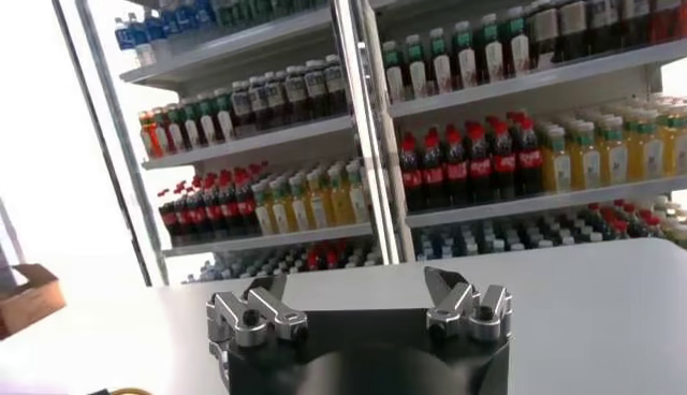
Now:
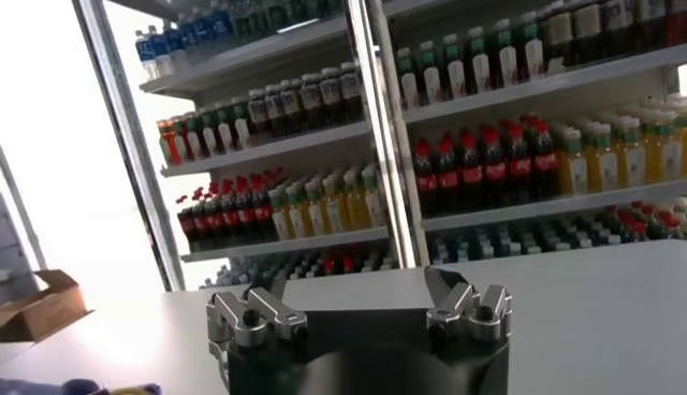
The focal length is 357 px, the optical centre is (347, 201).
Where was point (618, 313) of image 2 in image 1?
[593, 312]
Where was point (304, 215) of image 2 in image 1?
[288, 210]
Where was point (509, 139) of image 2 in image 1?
[494, 135]
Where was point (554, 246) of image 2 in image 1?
[537, 243]
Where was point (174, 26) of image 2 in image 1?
[155, 14]
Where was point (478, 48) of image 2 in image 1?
[464, 43]
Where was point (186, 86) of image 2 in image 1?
[168, 76]
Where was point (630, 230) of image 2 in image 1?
[612, 228]
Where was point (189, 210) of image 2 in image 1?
[171, 204]
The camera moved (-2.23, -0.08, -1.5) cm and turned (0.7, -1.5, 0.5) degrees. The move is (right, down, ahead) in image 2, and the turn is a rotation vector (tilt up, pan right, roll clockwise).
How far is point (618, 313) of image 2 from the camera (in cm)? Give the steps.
Match in image 1: (593, 312)
Lens distortion: small
Without the rotation = (593, 312) rotated by (-0.7, 1.5, -0.5) degrees = (609, 317)
Parallax in x = 609 - 618 = -9 px, too small to triangulate
Depth ≈ 41.9 cm
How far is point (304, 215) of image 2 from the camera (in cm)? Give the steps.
Match in image 1: (288, 210)
Lens distortion: small
Without the rotation = (288, 210) rotated by (-0.7, 1.5, -0.5) degrees = (298, 215)
Parallax in x = 298 - 304 = -6 px, too small to triangulate
Depth ≈ 130.9 cm
